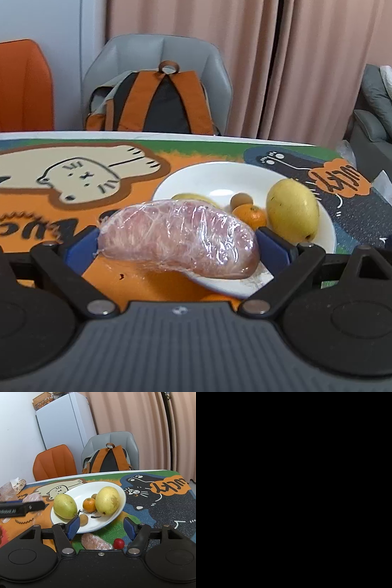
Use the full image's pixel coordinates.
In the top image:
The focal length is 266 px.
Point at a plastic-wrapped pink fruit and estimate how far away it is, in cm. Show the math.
Pixel: (178, 237)
Endpoints: (176, 271), (185, 199)
Apparent size = √((185 - 176)² + (271 - 199)²) = 73 px
Actual size ≈ 4.0 cm
Distance = focal length · actual size / apparent size = 266 · 4.0 / 73 = 14.6 cm
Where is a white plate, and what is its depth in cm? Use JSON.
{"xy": [210, 175], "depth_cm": 34.2}
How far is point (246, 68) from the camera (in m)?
1.486
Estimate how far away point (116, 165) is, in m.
0.404
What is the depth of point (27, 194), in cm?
31.8
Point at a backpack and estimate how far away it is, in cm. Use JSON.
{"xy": [160, 103], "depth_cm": 72.5}
